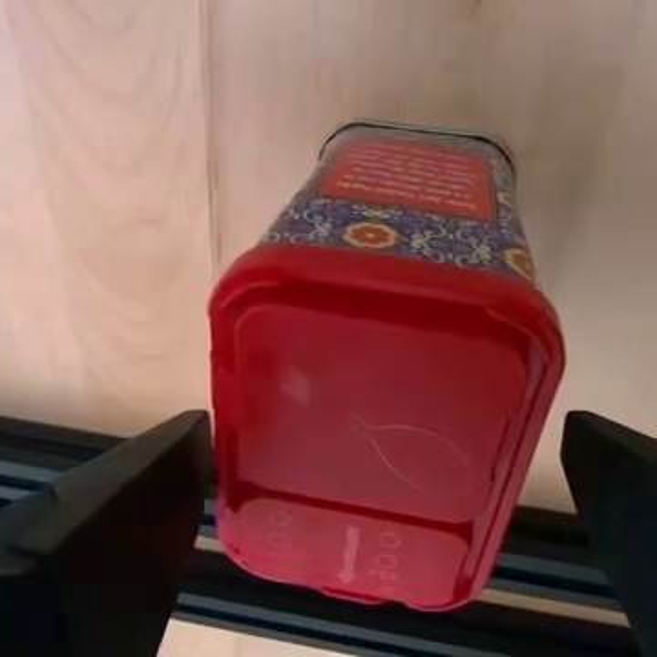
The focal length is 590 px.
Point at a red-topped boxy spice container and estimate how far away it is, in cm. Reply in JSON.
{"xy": [385, 358], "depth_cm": 7.6}
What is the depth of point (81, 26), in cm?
13.7
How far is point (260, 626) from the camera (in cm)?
22.1
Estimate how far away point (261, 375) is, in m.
0.080
